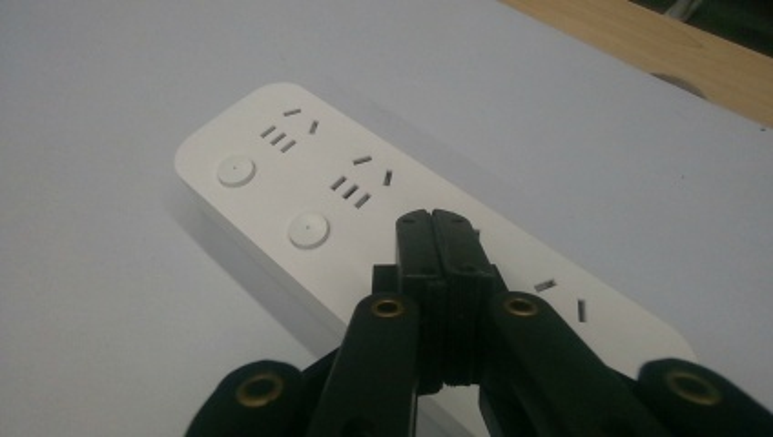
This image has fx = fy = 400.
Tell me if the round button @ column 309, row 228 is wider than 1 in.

Nope

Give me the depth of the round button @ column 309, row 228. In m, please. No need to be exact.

0.14 m

